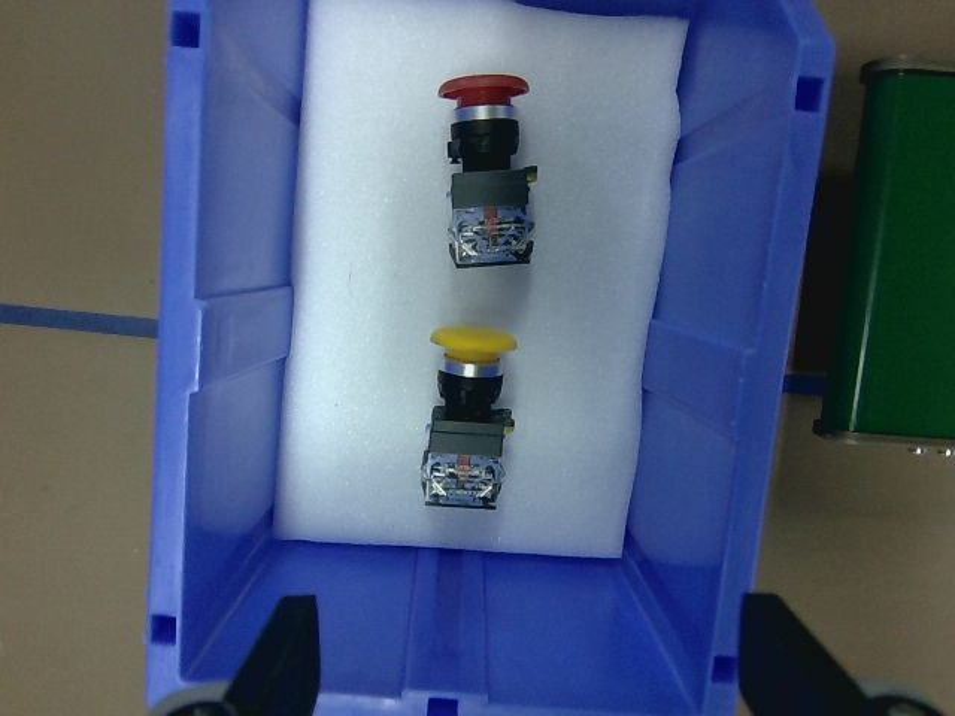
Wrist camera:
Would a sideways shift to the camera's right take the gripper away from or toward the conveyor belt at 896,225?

toward

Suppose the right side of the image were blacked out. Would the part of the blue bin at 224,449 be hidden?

no

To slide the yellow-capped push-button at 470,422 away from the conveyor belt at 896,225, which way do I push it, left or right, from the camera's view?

left

